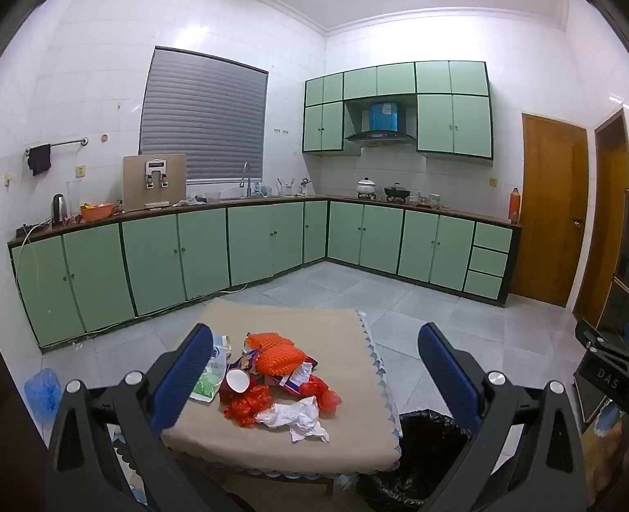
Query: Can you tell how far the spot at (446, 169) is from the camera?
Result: Depth: 248.1 cm.
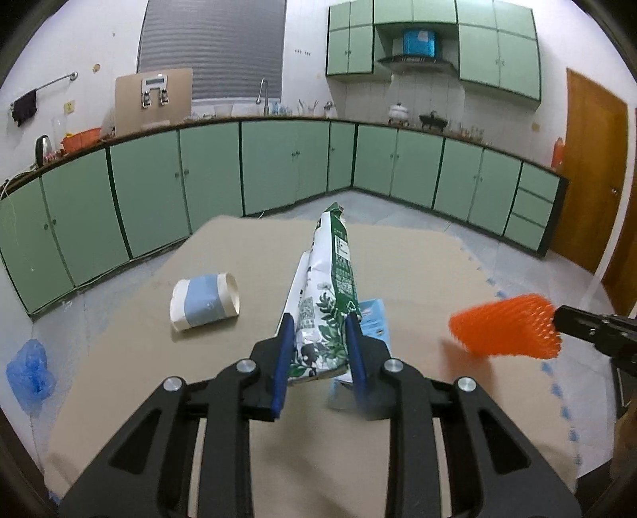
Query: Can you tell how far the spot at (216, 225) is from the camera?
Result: Depth: 49.7 cm.
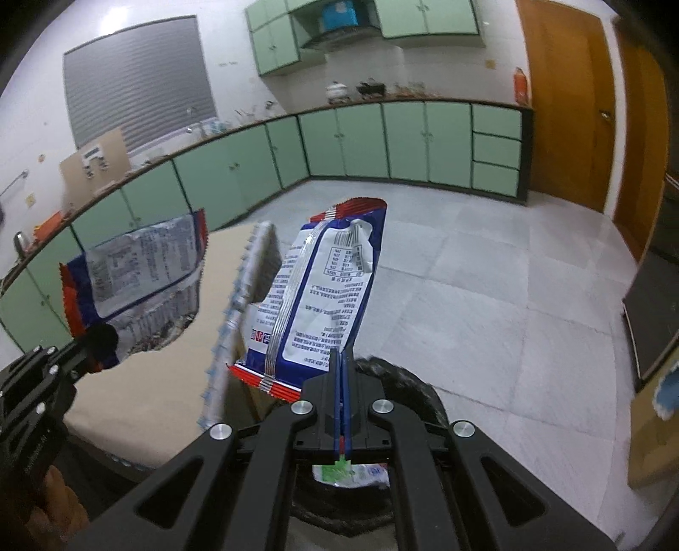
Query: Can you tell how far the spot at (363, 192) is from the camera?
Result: Depth: 210.5 cm.
